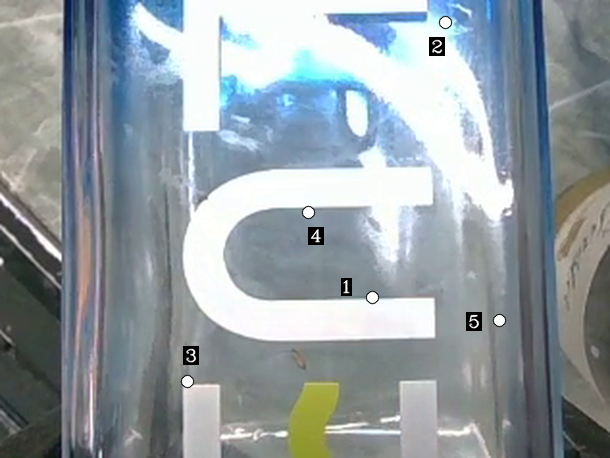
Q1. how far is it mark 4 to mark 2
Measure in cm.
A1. roughly 2.8 centimeters

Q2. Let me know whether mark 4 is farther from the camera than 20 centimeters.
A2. nope

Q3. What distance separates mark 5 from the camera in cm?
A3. roughly 9.3 centimeters

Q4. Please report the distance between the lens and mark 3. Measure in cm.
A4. roughly 9.4 centimeters

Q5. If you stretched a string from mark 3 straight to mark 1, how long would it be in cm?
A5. roughly 2.3 centimeters

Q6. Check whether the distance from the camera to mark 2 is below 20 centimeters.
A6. yep

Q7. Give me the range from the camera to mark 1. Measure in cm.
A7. roughly 9.4 centimeters

